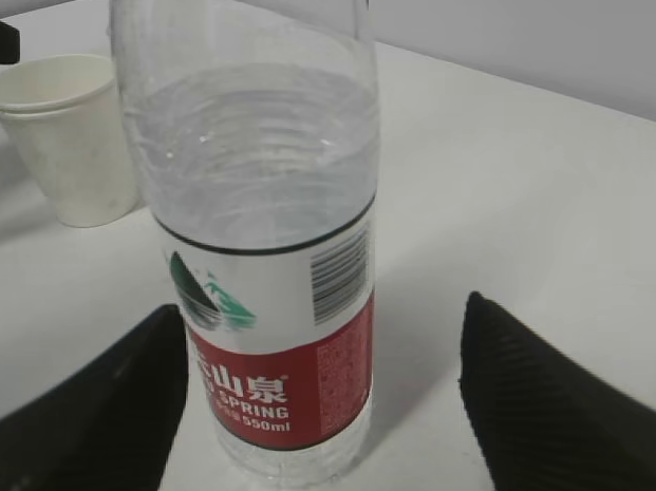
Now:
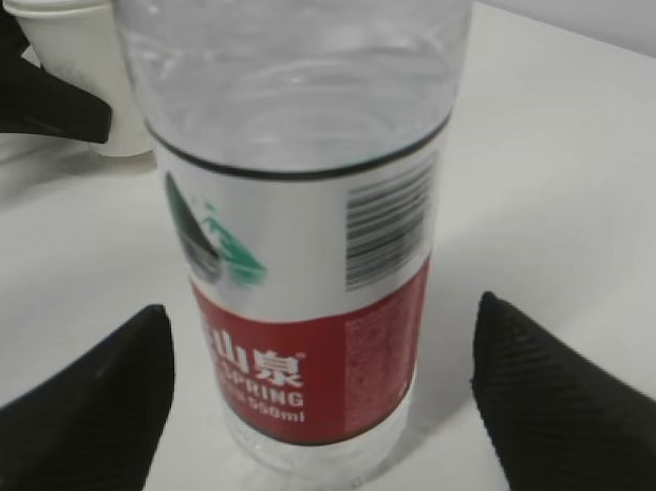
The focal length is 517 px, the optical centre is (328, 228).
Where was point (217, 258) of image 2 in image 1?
[216, 311]
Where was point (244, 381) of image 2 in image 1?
[239, 404]
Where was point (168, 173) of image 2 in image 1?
[175, 253]
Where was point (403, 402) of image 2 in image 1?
[365, 406]
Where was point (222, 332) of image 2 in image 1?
[219, 366]
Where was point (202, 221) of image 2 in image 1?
[204, 286]
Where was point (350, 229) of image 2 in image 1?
[314, 281]
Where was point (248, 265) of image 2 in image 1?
[242, 314]
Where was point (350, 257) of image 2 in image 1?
[316, 300]
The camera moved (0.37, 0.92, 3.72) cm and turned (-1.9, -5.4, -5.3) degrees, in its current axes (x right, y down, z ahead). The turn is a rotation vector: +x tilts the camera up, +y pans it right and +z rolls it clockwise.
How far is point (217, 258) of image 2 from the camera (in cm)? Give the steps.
In image 1: (216, 311)
Lens distortion: small
Corrected for the turn = (216, 311) rotated by (1.9, 5.4, 5.3) degrees = (260, 284)
Disparity in x = 260 - 217 = 43 px
Pixels from centre = 260 - 328 = -68 px
Depth = (focal length × move right - pixels from centre × move ahead) / disparity = (517 × 0.37 - (-68) × 3.72) / 43 = (191.29 - (-252.96)) / 43 = 444.25 / 43 = 10.3 cm
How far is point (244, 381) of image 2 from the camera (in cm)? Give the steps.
In image 1: (239, 404)
Lens distortion: small
Corrected for the turn = (239, 404) rotated by (1.9, 5.4, 5.3) degrees = (274, 376)
Disparity in x = 274 - 244 = 30 px
Pixels from centre = 274 - 328 = -54 px
Depth = (focal length × move right - pixels from centre × move ahead) / disparity = (517 × 0.37 - (-54) × 3.72) / 30 = (191.29 - (-200.88)) / 30 = 392.17 / 30 = 13.1 cm
